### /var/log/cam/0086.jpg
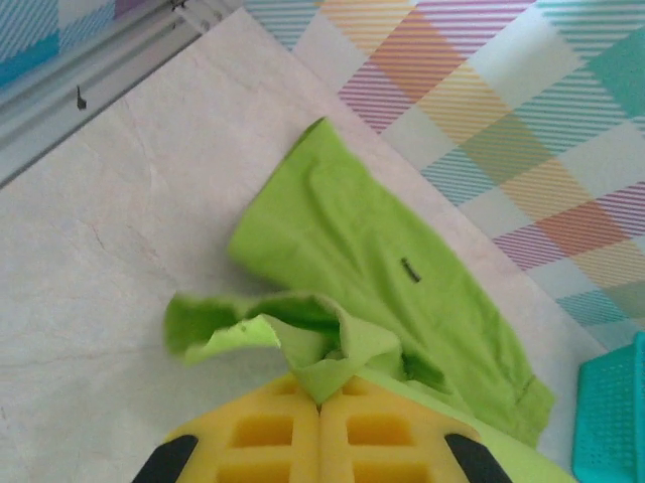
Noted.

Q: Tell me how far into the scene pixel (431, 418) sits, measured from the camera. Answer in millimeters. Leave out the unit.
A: 67
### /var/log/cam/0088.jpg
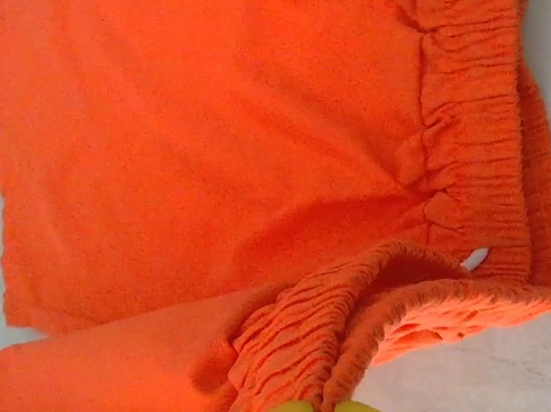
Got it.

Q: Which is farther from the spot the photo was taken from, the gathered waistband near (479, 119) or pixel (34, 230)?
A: pixel (34, 230)
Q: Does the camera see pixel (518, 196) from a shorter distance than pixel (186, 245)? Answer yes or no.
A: Yes.
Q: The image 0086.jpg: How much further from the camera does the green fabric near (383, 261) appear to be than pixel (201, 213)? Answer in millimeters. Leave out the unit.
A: 71
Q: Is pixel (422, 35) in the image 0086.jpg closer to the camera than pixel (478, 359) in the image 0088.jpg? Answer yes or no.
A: No.
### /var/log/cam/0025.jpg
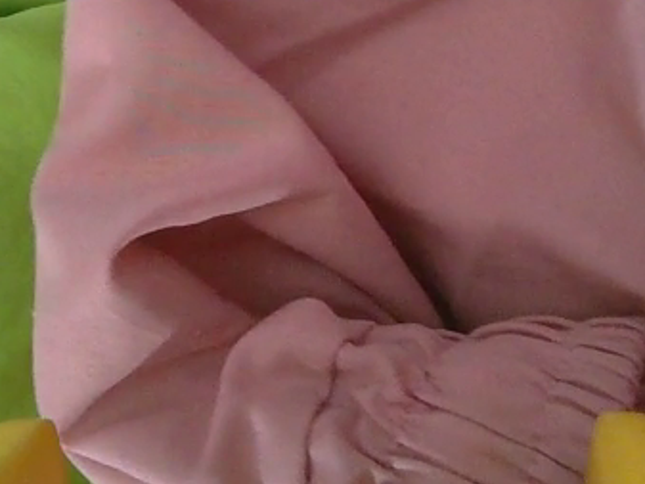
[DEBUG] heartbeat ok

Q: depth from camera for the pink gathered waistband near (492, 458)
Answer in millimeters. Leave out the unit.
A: 105
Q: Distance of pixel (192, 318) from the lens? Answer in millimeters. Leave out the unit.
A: 119
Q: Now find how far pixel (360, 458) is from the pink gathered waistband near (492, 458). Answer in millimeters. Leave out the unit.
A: 18
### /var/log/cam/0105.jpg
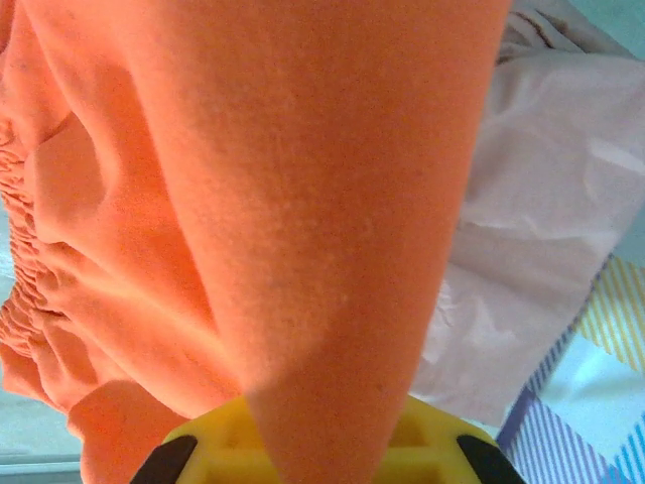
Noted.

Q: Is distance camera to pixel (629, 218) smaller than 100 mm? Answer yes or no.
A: No.
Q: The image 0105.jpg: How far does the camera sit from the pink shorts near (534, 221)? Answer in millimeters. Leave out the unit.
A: 253
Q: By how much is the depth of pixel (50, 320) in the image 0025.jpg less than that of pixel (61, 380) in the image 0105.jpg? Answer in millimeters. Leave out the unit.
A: 57
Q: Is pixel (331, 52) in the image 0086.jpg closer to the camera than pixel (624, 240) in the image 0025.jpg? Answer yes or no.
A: No.
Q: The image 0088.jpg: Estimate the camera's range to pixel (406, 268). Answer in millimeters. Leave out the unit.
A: 158
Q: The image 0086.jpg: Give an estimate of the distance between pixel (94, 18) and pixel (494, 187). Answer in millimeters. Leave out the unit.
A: 563
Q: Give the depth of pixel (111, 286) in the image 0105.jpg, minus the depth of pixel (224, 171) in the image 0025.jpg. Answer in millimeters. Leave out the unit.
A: 28
